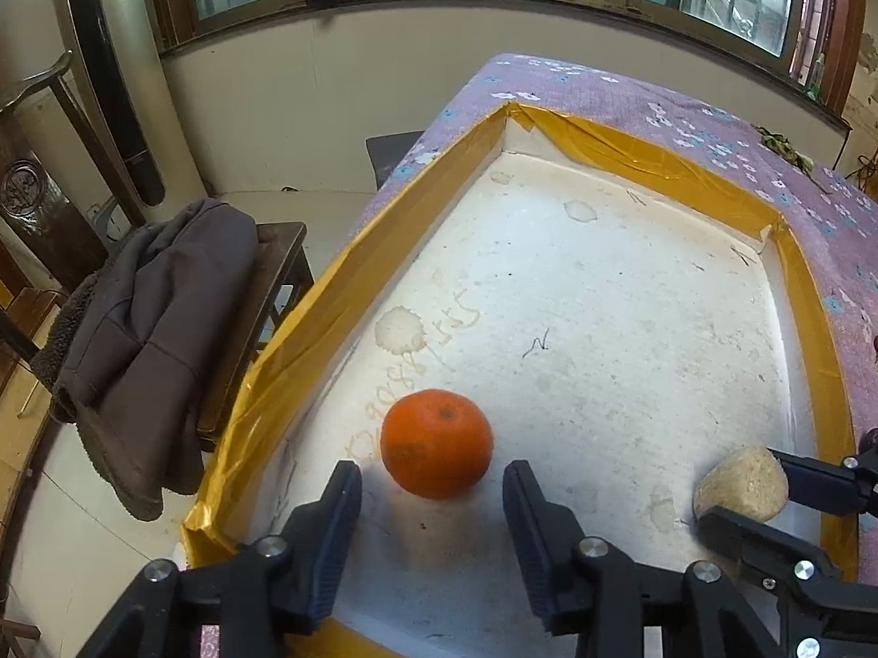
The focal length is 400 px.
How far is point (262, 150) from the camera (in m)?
1.419
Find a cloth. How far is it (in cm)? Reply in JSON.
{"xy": [126, 361], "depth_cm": 41.4}
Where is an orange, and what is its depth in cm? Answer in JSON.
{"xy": [434, 440], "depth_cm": 11.0}
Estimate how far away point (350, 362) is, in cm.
15.8
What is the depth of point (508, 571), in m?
0.115
